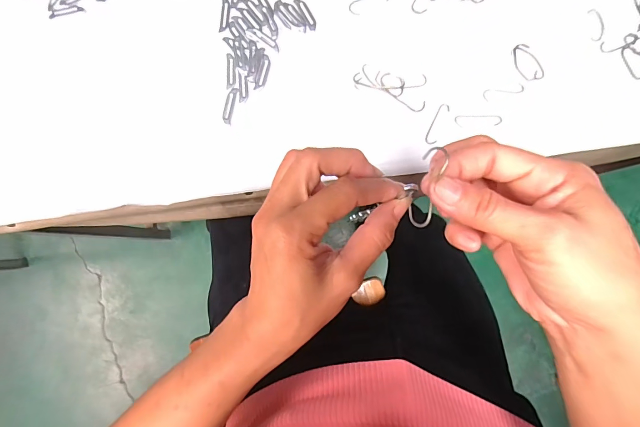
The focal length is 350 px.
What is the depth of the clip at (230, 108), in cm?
35.9
